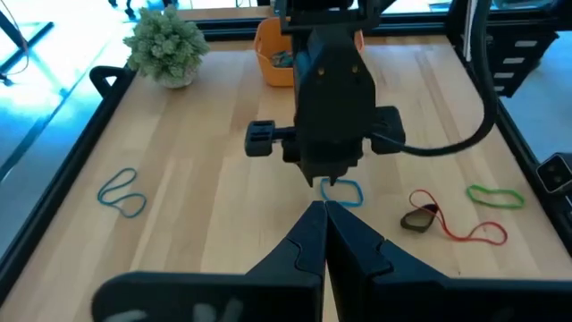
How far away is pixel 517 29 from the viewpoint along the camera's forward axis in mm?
653

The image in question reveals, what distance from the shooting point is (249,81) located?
0.604 meters

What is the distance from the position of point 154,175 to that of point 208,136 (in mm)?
112

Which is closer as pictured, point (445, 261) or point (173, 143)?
point (445, 261)

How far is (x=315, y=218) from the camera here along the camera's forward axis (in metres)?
0.088

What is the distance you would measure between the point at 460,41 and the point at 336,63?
610 mm

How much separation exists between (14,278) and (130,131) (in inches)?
10.60

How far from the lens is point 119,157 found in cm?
49.5

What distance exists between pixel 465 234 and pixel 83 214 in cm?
54.6

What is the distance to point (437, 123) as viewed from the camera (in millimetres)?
506

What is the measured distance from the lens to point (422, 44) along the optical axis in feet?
2.160

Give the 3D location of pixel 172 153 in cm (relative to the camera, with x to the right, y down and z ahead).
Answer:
(-20.0, -1.8, 49.6)

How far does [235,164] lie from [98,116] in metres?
0.292

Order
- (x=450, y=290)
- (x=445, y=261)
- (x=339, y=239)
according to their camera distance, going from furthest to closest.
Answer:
(x=445, y=261) > (x=339, y=239) > (x=450, y=290)

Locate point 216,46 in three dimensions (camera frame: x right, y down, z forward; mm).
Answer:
(-173, -283, 693)

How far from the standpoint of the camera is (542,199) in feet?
1.335

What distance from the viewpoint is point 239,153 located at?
19.21 inches

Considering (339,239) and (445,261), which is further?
(445,261)

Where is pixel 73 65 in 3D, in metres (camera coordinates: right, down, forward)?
(-1.705, -0.780, 2.272)

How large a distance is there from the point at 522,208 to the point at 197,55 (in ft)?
1.934

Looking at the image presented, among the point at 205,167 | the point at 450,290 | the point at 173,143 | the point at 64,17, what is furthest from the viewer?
the point at 64,17

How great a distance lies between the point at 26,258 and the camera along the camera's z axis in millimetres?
388

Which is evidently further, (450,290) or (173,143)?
(173,143)
